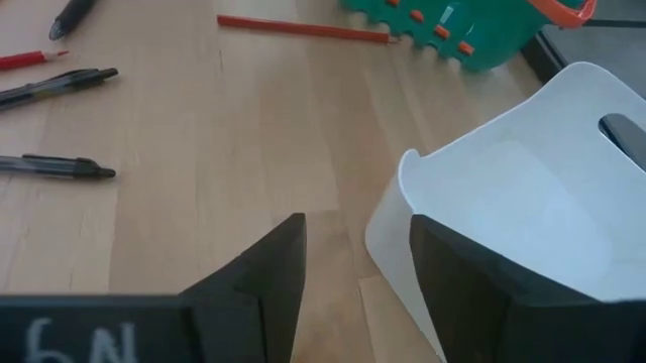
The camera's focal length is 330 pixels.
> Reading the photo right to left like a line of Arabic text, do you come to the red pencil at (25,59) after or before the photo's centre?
after
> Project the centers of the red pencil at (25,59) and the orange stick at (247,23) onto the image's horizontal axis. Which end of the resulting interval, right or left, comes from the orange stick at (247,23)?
right
